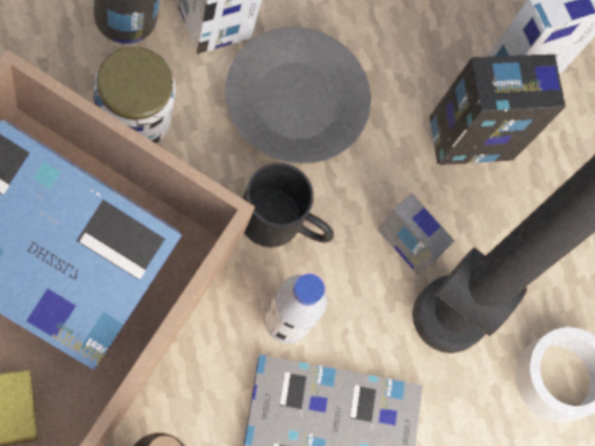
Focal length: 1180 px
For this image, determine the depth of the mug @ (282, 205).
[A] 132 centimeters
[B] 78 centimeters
[A] 132 centimeters
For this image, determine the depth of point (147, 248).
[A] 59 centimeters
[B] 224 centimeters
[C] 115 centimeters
[C] 115 centimeters
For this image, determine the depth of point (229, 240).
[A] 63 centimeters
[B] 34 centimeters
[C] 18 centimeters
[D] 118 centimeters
[D] 118 centimeters
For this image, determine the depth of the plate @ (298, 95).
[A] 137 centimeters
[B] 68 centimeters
[A] 137 centimeters
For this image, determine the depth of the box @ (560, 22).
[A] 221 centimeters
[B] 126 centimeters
[B] 126 centimeters
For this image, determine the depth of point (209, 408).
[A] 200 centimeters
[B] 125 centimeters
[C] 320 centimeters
[B] 125 centimeters
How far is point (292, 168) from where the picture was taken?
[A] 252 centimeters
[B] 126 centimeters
[B] 126 centimeters
